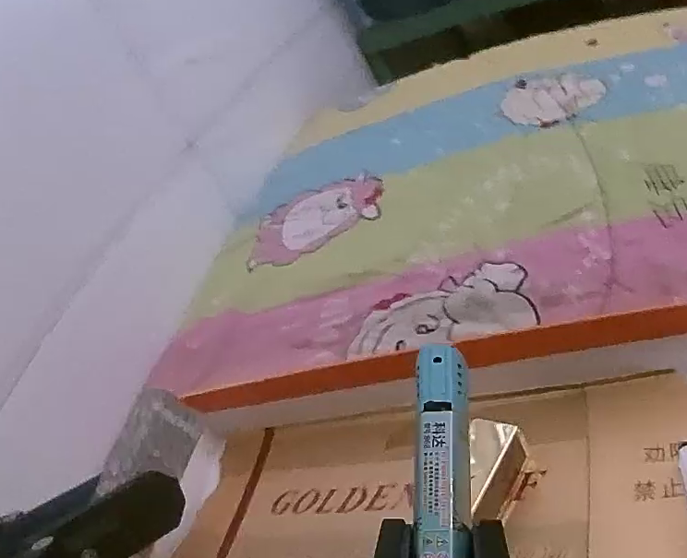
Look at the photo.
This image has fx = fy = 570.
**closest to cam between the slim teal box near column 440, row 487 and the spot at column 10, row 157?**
slim teal box near column 440, row 487

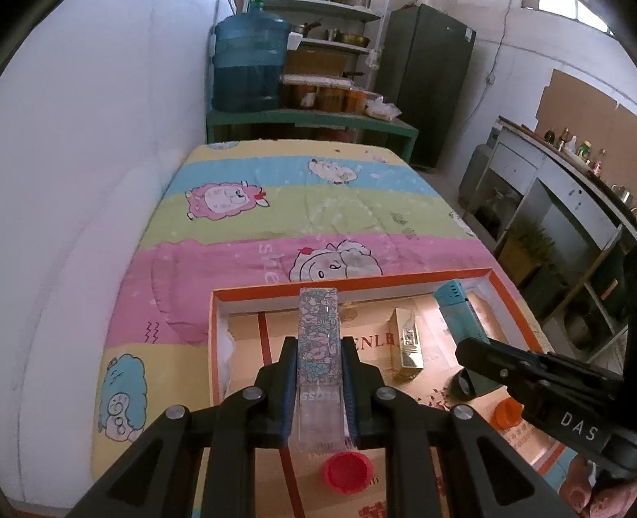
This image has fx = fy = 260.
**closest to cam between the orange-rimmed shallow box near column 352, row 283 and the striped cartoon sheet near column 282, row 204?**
orange-rimmed shallow box

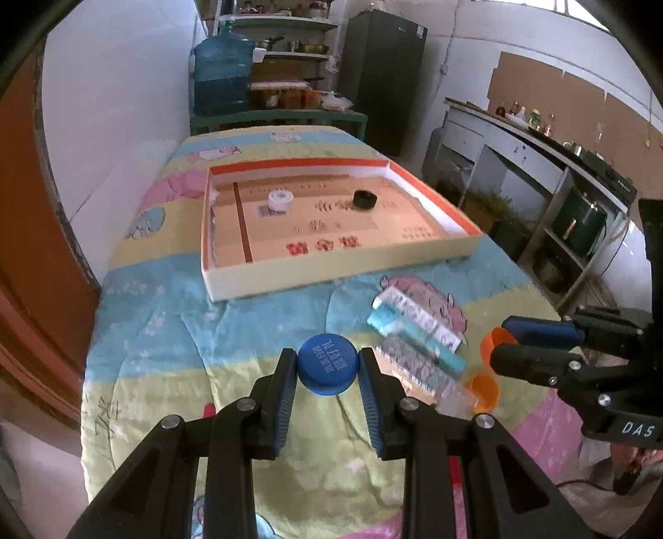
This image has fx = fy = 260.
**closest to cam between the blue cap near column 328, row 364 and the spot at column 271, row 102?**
blue cap near column 328, row 364

